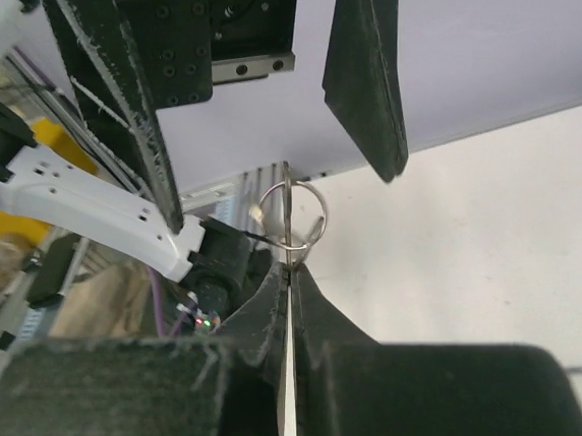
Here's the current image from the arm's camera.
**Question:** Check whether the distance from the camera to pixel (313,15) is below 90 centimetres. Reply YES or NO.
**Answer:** YES.

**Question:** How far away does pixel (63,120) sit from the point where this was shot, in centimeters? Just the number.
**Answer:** 66.1

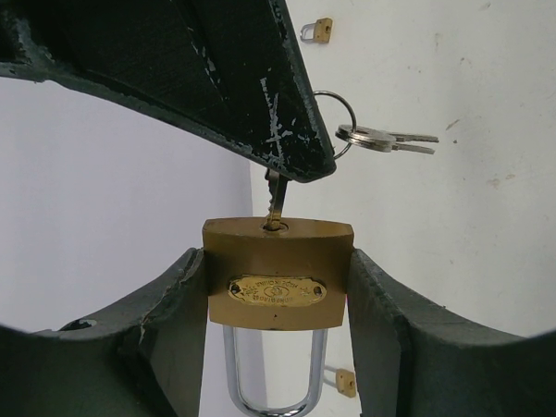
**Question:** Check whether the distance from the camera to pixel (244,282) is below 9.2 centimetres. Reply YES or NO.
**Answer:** NO.

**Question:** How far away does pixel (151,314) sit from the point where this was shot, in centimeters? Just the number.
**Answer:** 8.0

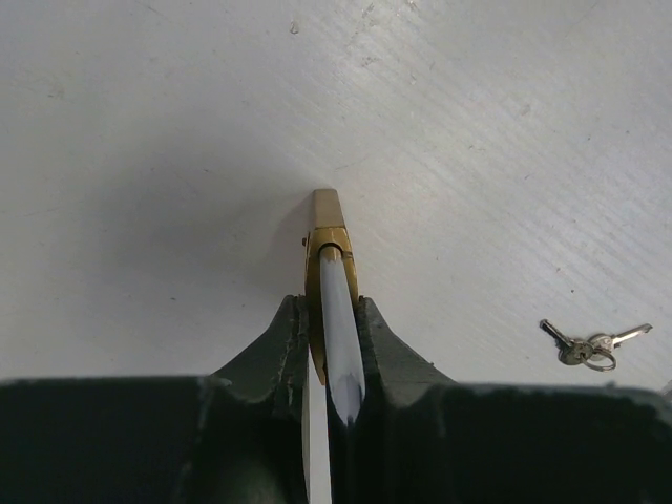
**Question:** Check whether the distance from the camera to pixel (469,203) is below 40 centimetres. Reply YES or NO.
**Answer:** YES.

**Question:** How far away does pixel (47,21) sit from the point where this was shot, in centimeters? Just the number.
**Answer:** 12.8

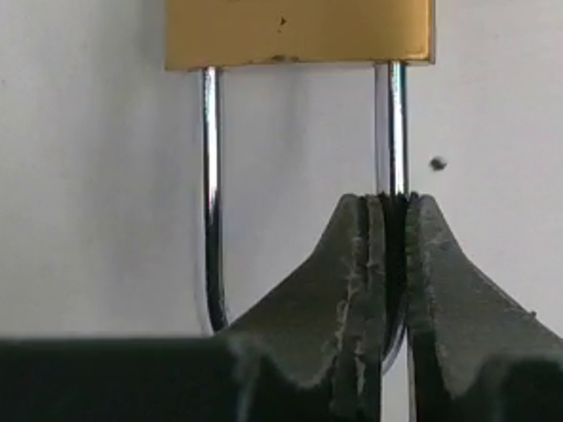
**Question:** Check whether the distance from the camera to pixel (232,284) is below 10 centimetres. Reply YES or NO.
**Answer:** NO.

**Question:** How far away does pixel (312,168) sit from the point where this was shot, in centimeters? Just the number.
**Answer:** 20.1

